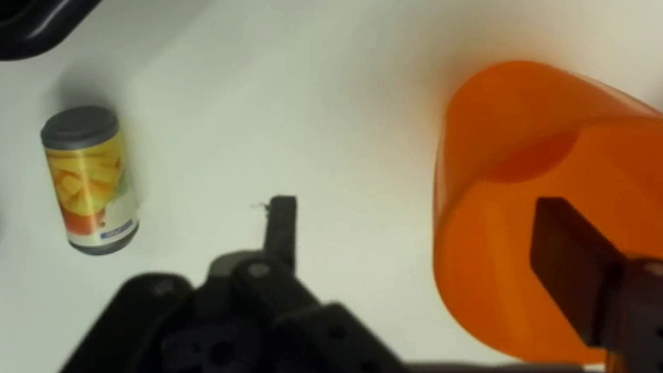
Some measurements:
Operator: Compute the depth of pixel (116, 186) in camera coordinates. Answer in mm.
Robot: ~223 millimeters
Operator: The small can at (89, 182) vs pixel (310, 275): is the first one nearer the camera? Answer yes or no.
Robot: Yes
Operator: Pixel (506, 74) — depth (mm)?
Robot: ~208 millimeters
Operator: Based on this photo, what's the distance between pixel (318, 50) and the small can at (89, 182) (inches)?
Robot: ~3.8 inches
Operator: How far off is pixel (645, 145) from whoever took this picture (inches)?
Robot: ~7.5 inches
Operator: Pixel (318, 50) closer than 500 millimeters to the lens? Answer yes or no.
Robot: Yes
